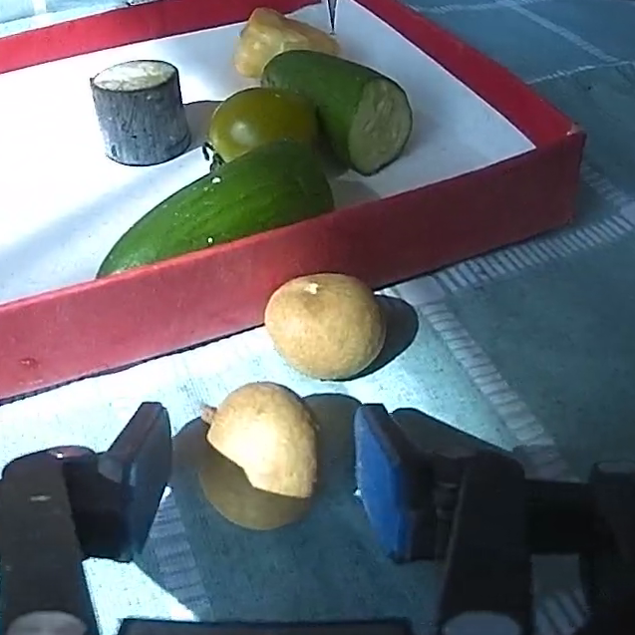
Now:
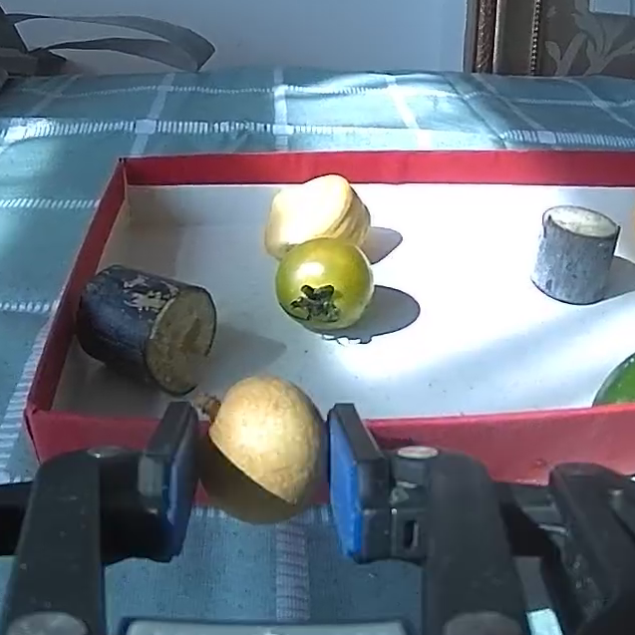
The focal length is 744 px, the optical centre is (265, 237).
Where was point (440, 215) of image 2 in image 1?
[18, 102]
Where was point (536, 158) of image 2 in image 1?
[120, 17]
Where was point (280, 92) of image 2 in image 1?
out of view
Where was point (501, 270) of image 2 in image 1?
[75, 144]
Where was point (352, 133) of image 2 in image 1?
out of view
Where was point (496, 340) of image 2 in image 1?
[46, 225]
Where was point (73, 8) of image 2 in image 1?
out of view
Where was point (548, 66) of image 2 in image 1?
out of view
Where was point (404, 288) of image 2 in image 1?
out of view
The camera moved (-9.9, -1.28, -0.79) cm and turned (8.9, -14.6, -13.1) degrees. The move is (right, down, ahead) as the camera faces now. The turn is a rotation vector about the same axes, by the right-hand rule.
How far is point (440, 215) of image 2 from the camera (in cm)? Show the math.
Match in image 1: (18, 102)
Lens distortion: too large to triangulate
Estimated depth ≈ 34.6 cm
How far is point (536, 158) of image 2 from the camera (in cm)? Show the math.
Match in image 1: (120, 17)
Lens distortion: too large to triangulate
Estimated depth ≈ 35.5 cm
